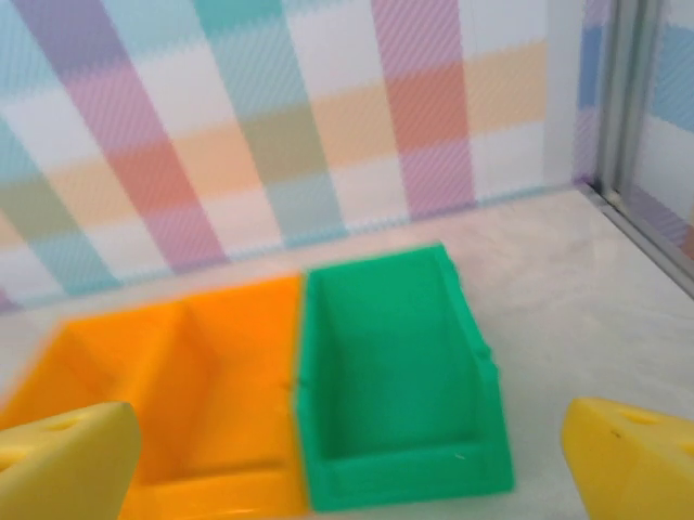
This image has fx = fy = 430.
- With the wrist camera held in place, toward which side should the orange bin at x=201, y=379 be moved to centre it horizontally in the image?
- Right.
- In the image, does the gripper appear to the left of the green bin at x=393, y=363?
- Yep.
